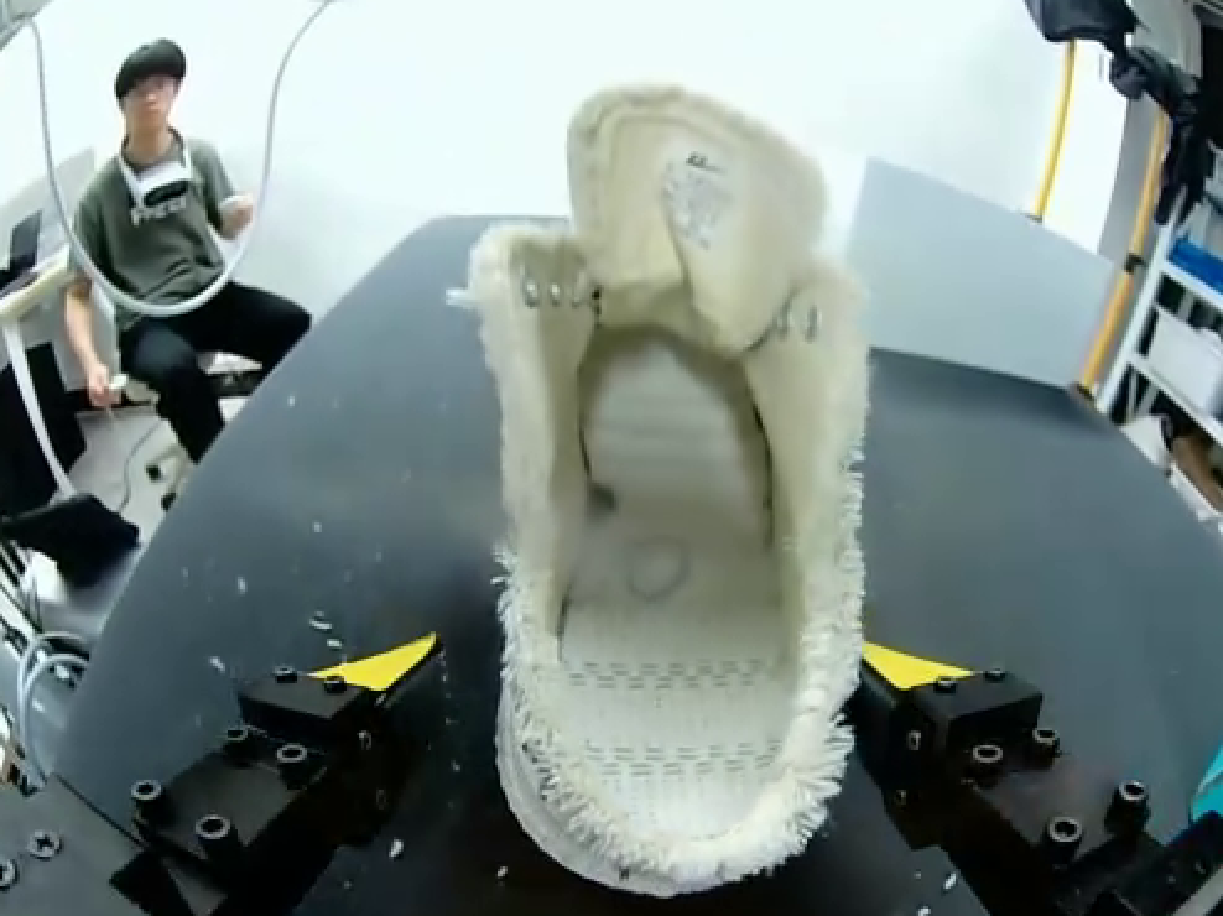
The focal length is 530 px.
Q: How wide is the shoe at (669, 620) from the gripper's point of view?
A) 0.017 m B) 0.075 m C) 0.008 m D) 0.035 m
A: B
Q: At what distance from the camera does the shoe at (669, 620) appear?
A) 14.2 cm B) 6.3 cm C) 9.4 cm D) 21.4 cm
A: A
